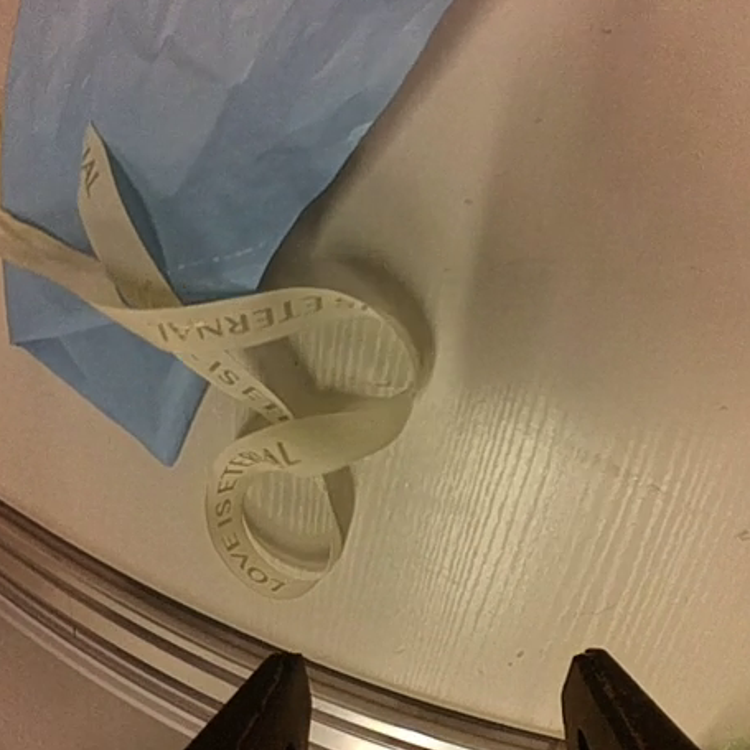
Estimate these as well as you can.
Prompt: If x were measured leftward from the right edge, which of the blue paper @ x=228, y=104 and the image centre would have the higher x, the object or the centre?
a. the centre
b. the object
Response: b. the object

Prompt: Would shifting the gripper to the left, as the camera sees it, shrink its sideways misalignment with the cream lettered fabric ribbon @ x=317, y=442?
a. no
b. yes
Response: b. yes

Prompt: To push the blue paper @ x=228, y=104 off the farther of the photo's left and right edges, which side of it do I poke, right or left?
a. right
b. left
Response: b. left

